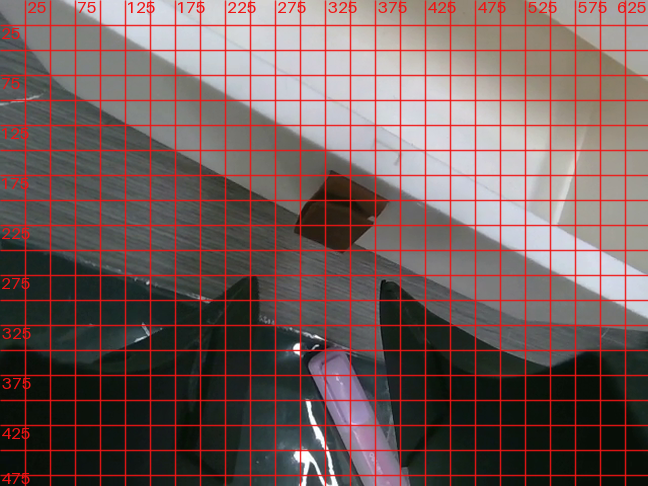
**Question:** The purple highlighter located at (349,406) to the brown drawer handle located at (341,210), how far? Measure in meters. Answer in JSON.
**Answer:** {"answer_m": 0.148}

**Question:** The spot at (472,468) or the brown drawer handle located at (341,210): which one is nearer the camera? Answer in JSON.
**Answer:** {"answer": "spot at (472,468)"}

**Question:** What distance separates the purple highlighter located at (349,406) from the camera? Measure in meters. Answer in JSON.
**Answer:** {"answer_m": 0.228}

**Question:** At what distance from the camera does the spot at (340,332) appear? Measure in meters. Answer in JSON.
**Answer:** {"answer_m": 0.253}

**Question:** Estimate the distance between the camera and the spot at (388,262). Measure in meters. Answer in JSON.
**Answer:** {"answer_m": 0.269}

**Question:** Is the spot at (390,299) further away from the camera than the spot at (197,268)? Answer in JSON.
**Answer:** {"answer": false}

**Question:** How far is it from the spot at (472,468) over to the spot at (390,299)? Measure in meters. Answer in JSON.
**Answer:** {"answer_m": 0.063}

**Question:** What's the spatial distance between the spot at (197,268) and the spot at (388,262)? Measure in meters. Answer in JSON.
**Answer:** {"answer_m": 0.123}

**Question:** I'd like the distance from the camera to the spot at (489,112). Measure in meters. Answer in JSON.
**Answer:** {"answer_m": 0.199}

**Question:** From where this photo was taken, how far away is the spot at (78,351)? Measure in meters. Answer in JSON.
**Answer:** {"answer_m": 0.210}

